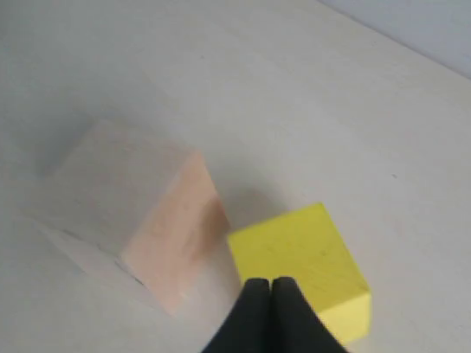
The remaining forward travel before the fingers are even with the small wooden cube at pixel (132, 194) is 13.4 centimeters.
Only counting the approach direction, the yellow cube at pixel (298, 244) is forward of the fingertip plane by 10.8 centimeters.
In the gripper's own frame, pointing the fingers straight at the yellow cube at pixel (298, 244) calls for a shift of 1.8 centimeters to the right and 3.5 centimeters down.
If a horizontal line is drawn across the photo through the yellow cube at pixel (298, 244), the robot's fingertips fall below it.
